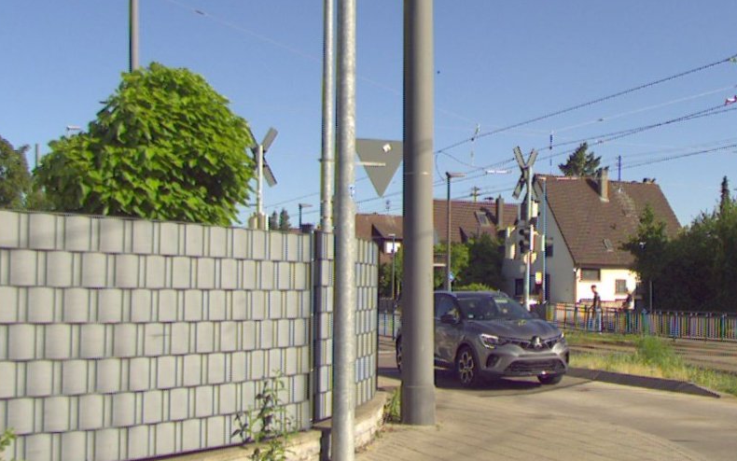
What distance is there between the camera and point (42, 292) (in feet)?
17.2

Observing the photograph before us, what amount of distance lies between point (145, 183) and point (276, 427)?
3074 mm

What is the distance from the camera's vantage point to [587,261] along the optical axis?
6337 centimetres

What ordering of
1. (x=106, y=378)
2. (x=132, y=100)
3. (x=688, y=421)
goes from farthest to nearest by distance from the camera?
(x=688, y=421), (x=132, y=100), (x=106, y=378)

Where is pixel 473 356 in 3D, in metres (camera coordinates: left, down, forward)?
(-1.76, 2.04, 15.35)

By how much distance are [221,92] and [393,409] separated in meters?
3.54

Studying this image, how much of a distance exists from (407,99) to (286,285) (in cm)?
326

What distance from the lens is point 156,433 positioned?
566 cm

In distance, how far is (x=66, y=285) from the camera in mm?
5347

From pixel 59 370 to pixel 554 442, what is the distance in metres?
4.41

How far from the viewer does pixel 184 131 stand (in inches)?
350

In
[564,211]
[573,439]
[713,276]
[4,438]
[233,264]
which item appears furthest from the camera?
[564,211]

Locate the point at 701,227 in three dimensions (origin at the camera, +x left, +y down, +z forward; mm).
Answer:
(-16459, -135, 45482)

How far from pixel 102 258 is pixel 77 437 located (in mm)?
1003

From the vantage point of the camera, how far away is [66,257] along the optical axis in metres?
5.34

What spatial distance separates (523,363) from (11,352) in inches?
430

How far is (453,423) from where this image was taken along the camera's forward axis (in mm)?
8902

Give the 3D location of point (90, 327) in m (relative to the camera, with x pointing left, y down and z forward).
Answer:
(1.61, 0.54, 5.40)

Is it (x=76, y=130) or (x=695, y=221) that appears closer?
(x=76, y=130)

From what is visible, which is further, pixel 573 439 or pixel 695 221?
pixel 695 221

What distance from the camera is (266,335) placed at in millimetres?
6444

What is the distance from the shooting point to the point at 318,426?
268 inches

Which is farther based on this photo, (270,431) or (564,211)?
(564,211)
